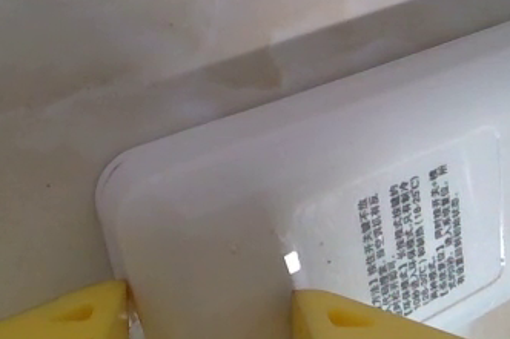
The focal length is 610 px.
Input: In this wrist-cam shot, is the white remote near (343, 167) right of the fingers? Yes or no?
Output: Yes.
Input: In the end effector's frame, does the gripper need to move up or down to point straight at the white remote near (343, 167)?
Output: Up.
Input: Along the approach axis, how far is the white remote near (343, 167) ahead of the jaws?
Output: About 0.4 inches.
